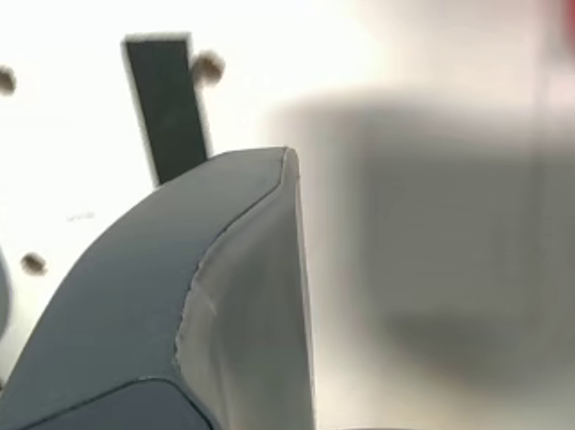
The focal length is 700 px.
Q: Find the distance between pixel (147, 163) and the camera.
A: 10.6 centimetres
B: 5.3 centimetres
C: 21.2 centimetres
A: C
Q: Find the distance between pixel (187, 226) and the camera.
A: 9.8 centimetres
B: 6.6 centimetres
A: A
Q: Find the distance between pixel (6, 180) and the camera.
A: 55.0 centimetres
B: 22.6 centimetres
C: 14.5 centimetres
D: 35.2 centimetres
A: B
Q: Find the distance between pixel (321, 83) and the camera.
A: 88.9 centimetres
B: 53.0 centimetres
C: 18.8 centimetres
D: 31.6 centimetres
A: C
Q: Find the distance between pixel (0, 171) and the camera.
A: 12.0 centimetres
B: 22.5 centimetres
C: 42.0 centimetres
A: B
